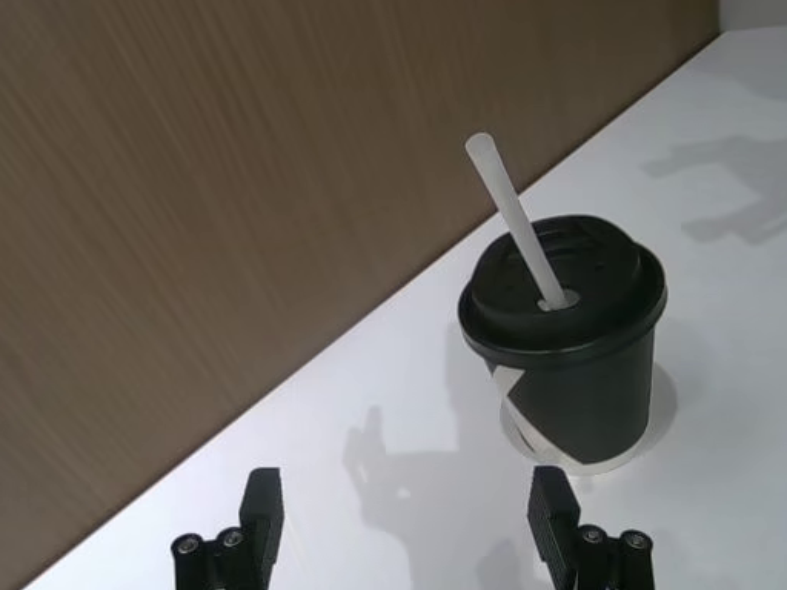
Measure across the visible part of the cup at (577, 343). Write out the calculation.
Real size ≈ 8.3 cm
Endpoints: (461, 326), (653, 355)
Apparent size = sqrt((653 - 461)^2 + (355 - 326)^2) = 194 px
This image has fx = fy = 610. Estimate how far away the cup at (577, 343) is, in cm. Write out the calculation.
Depth = focal length * real size / apparent size = 610 * 8.3 / 194 = 26.1 cm
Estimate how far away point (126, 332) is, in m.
0.375
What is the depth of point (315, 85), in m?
0.399
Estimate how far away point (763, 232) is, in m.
0.402
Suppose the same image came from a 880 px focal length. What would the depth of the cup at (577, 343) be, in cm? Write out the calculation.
Depth = focal length * real size / apparent size = 880 * 8.3 / 194 = 37.6 cm
